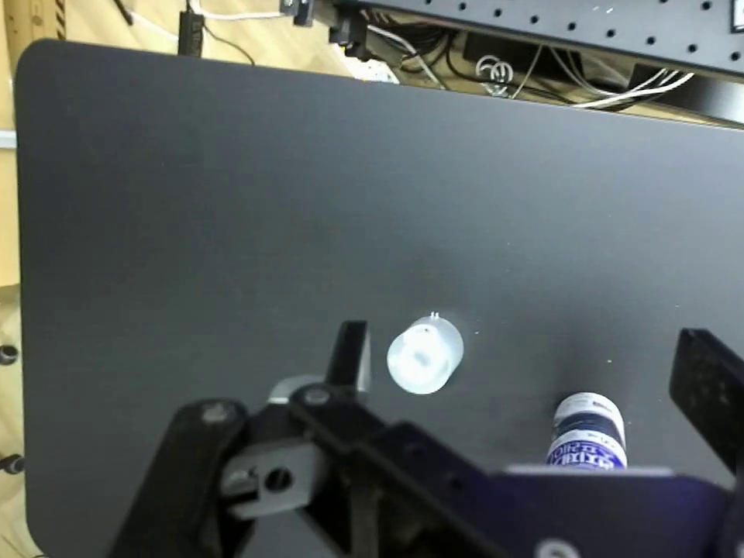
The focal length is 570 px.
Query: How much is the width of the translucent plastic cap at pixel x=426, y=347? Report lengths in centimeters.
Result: 7.7 cm
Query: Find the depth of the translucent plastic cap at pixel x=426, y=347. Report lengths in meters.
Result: 0.500 m
